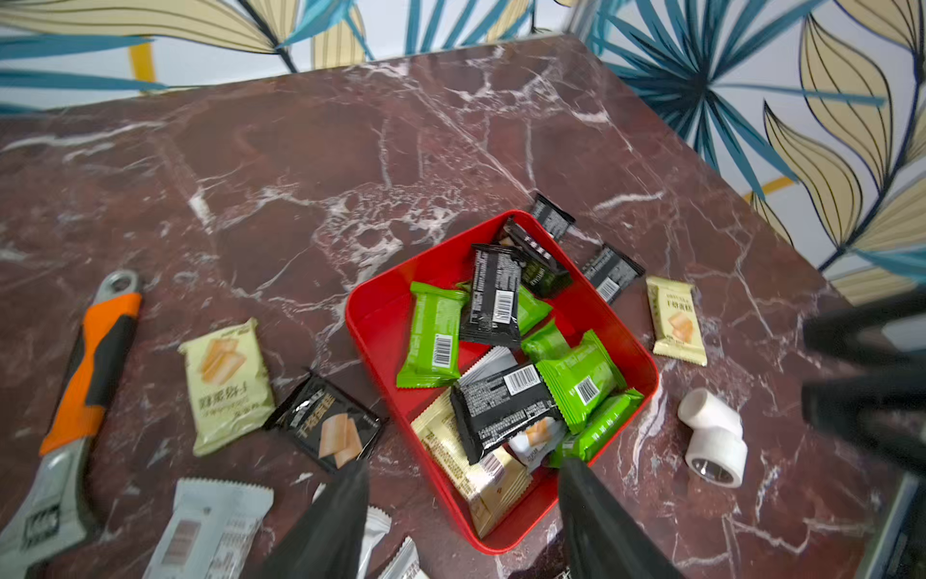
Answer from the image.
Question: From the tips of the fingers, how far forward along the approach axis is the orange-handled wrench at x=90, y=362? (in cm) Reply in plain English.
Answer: The forward distance from the fingertips along the gripper's pointing direction to the orange-handled wrench at x=90, y=362 is 11.3 cm.

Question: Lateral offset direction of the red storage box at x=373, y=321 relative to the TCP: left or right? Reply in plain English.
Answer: The red storage box at x=373, y=321 is positioned to the gripper's left.

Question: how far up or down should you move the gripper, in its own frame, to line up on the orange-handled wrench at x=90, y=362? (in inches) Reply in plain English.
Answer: The up/down move of the end effector in its own frame that lines it up with the orange-handled wrench at x=90, y=362 is 2.1 in down.

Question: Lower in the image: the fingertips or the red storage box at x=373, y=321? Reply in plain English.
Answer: The fingertips are lower in the image.

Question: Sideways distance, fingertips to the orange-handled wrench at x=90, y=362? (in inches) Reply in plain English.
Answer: In the left-right direction, the orange-handled wrench at x=90, y=362 is displaced from the claw by 9.9 in left.

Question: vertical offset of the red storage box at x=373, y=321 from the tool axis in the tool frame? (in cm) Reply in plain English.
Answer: In the gripper frame, the vertical correction needed to align with the red storage box at x=373, y=321 is 6.5 cm down.

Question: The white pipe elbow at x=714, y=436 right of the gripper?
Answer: Yes

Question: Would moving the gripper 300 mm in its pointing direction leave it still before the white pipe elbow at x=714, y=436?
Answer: No

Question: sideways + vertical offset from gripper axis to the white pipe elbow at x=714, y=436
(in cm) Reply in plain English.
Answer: To line the gripper up with the white pipe elbow at x=714, y=436 in its own frame, it should move 21.2 cm right and 13.7 cm down.

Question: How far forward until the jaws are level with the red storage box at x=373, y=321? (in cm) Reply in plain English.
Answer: In the pointing direction, the distance still to close between the jaws and the red storage box at x=373, y=321 is 17.9 cm.

